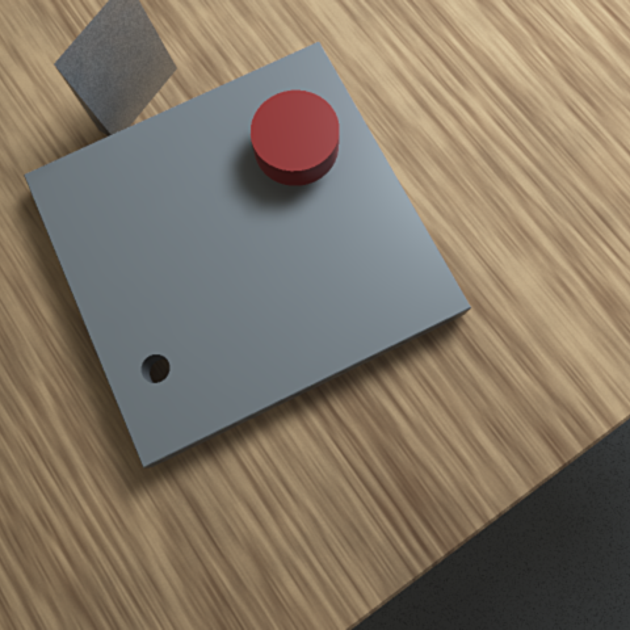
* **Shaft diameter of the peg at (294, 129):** 5 cm
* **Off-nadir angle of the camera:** 13°
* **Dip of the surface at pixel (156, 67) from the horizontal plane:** 77°
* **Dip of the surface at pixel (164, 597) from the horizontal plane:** 0°
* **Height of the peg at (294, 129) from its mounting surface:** 2 cm
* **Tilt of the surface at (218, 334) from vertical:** 90°
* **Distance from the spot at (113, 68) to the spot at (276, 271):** 15 cm
